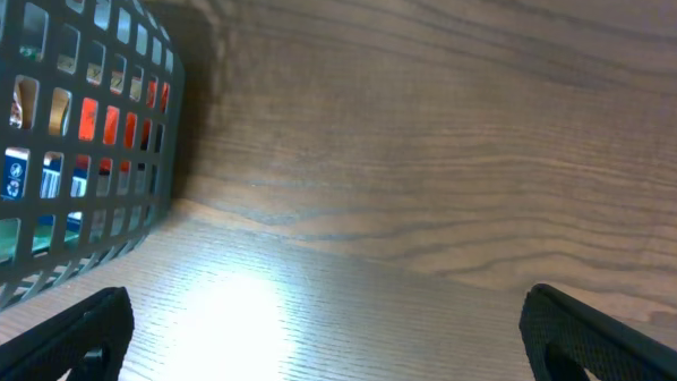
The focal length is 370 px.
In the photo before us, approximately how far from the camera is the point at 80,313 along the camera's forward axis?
0.077 m

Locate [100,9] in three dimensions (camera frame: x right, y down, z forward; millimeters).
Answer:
(-149, -113, 221)

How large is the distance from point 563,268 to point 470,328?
0.319 feet

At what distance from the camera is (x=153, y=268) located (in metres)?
0.371

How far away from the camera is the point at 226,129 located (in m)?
0.363

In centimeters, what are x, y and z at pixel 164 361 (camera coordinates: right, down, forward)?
(-17.7, 17.3, 37.0)

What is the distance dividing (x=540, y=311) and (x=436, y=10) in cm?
32.6

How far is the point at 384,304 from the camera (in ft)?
1.135

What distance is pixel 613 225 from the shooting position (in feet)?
1.065

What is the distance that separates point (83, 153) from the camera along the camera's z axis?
221mm

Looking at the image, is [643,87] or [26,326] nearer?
[643,87]

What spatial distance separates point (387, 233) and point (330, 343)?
0.388 ft

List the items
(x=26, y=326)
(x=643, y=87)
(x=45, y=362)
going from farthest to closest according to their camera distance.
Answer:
(x=26, y=326)
(x=643, y=87)
(x=45, y=362)

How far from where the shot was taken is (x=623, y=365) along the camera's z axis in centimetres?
6.2

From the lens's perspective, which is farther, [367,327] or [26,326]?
[26,326]

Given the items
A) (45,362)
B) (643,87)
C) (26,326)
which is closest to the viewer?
(45,362)

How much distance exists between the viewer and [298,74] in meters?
0.356

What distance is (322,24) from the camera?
353 millimetres

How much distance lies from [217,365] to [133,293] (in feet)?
0.378

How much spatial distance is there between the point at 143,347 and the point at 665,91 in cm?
54.4

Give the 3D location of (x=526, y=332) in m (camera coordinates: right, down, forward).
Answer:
(0.045, 0.034, 0.089)

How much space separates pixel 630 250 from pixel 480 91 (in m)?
0.188
